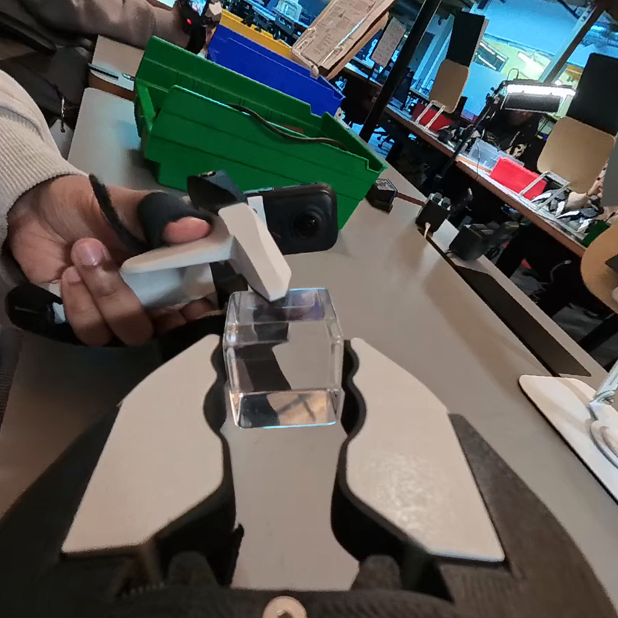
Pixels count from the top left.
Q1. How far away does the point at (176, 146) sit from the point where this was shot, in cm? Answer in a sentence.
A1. In camera coordinates, the point at (176, 146) has a depth of 42.5 cm.

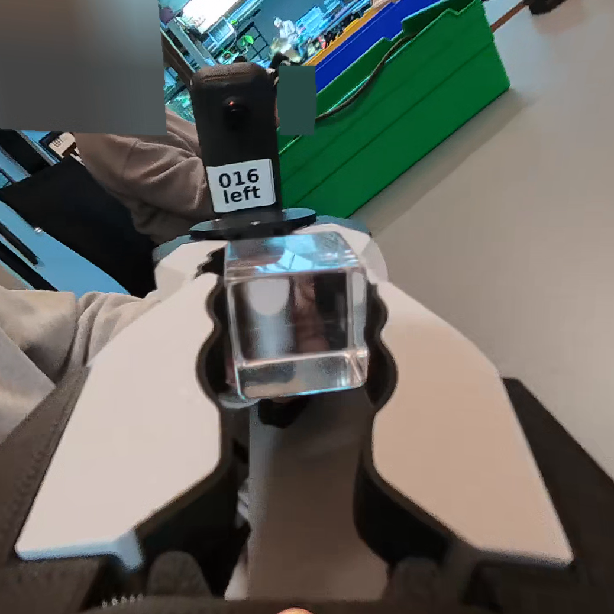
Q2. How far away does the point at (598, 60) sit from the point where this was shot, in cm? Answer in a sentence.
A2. In camera coordinates, the point at (598, 60) has a depth of 41.2 cm.

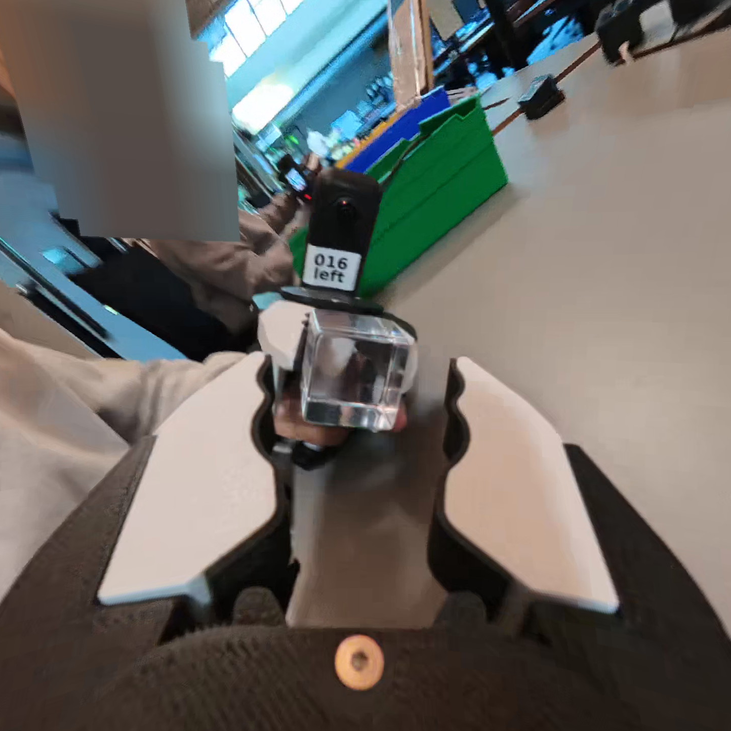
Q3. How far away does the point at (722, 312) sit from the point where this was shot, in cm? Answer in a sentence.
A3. In camera coordinates, the point at (722, 312) has a depth of 19.2 cm.

